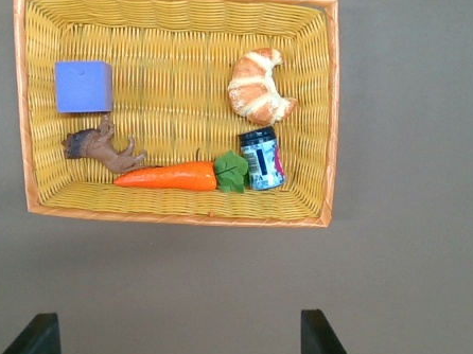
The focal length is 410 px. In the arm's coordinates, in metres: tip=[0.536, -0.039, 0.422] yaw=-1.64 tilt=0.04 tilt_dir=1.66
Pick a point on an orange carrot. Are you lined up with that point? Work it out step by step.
Orange carrot: at (193, 176)
Going straight down, the gripper lands at: (210, 177)
Offset right in the picture ≈ -0.022 m
Offset up in the picture ≈ 0.001 m
Picture right, in the arm's axes = (cos(yaw), sin(yaw)) = (cos(-1.64), sin(-1.64)) = (-0.069, -0.998)
Picture up, in the arm's axes = (-sin(yaw), cos(yaw)) = (0.998, -0.069)
Move = offset right * picture right + offset up * picture up = -0.022 * (-0.069, -0.998) + 0.001 * (0.998, -0.069) = (0.003, 0.022) m
Goal = tip + move = (0.536, -0.039) + (0.003, 0.022) = (0.539, -0.017) m
Length of the move = sqrt(0.003^2 + 0.022^2) = 0.022 m
Lined up (within 0.02 m)? 0.022 >= 0.02, so no
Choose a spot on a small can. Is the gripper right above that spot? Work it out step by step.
Small can: at (260, 149)
Going straight down, the gripper lands at: (210, 177)
Offset right in the picture ≈ 0.066 m
Offset up in the picture ≈ 0.038 m
Picture right, in the arm's axes = (cos(yaw), sin(yaw)) = (cos(-1.64), sin(-1.64)) = (-0.069, -0.998)
Picture up, in the arm's axes = (-sin(yaw), cos(yaw)) = (0.998, -0.069)
Move = offset right * picture right + offset up * picture up = 0.066 * (-0.069, -0.998) + 0.038 * (0.998, -0.069) = (0.033, -0.068) m
Goal = tip + move = (0.536, -0.039) + (0.033, -0.068) = (0.569, -0.107) m
Length of the move = sqrt(0.033^2 + (-0.068)^2) = 0.076 m
Lined up (within 0.02 m)? 0.076 >= 0.02, so no
